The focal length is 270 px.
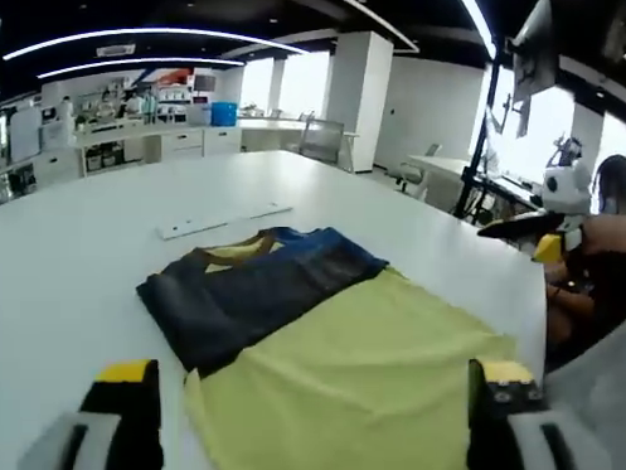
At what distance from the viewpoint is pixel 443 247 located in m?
0.524

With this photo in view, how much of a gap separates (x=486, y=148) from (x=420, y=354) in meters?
0.783

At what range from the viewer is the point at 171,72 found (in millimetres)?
5194

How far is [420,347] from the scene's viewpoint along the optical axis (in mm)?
266

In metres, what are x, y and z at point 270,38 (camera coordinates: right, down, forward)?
(-0.923, -4.341, 4.606)

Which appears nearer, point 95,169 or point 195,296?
point 195,296

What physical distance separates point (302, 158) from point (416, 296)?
0.899 meters

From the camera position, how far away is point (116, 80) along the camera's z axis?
416.2cm

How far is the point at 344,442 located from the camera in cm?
16.2

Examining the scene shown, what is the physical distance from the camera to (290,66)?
550.8 cm

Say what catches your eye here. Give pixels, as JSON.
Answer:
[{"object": "white counter", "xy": [38, 284]}]

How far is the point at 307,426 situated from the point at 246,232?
0.347m

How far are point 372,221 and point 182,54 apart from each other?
23.586 feet

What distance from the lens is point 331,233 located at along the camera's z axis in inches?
18.70

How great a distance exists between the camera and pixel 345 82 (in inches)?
155.81

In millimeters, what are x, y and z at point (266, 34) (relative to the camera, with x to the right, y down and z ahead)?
(-986, -4346, 4463)

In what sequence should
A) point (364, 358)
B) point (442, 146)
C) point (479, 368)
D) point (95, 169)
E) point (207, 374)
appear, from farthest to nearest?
point (442, 146) > point (95, 169) > point (364, 358) > point (207, 374) > point (479, 368)

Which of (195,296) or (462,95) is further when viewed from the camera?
(462,95)
